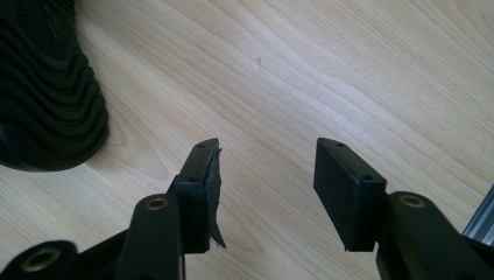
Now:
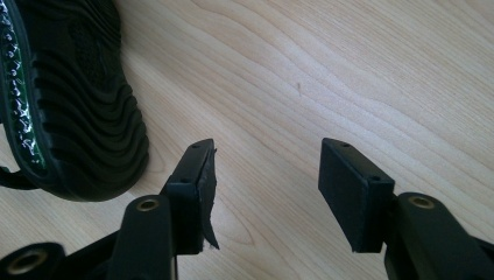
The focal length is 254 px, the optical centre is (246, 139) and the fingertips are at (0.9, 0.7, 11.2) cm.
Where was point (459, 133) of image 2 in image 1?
[406, 108]
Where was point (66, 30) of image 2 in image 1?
out of view
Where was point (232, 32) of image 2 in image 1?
[194, 4]
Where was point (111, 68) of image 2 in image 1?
[62, 35]
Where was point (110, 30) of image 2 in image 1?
out of view
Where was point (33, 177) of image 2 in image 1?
out of view
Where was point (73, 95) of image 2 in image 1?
[16, 58]
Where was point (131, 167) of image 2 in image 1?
[87, 138]
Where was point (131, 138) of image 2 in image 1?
[87, 108]
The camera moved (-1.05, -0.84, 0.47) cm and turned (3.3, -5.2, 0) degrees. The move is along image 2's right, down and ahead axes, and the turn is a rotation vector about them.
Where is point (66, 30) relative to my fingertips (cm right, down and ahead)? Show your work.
Match in image 1: out of view, so can't triangulate
Depth ≈ 12.9 cm
Right of the camera = (x − centre x) × depth ÷ focal length = (66 − 246) × 12.9 ÷ 254 = -9.1 cm
Down from the camera = (y − centre y) × depth ÷ focal length = (30 − 139) × 12.9 ÷ 254 = -5.5 cm
Offset = (right, down, depth) − fingertips = (-9.1, -5.5, 12.9) − (0.9, 0.7, 11.2) = (-10.0, -6.2, 1.7) cm
Between the fingers? no
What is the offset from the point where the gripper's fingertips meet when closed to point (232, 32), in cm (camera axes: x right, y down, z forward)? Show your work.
Match in image 1: (194, 4)
Lens distortion: small
Without the rotation = (194, 4) rotated by (-3.3, 5.2, 0) degrees = (219, 24)
Parallax in x = 219 − 232 = -13 px
Pixels from centre = 219 − 246 = -27 px
Depth = (focal length × move right − pixels from centre × move ahead) ÷ parallax = (254 × (-1.05) − (-27) × 0.47) ÷ (-13) = (-266.7 − (-12.69)) ÷ (-13) = -254.01 ÷ (-13) = 19.5 cm
Right of the camera = (x − centre x) × depth ÷ focal length = (232 − 246) × 19.5 ÷ 254 = -1.1 cm
Down from the camera = (y − centre y) × depth ÷ focal length = (32 − 139) × 19.5 ÷ 254 = -8.2 cm
Offset = (right, down, depth) − fingertips = (-1.1, -8.2, 19.5) − (0.9, 0.7, 11.2) = (-2.0, -8.9, 8.3) cm
Between the fingers? no
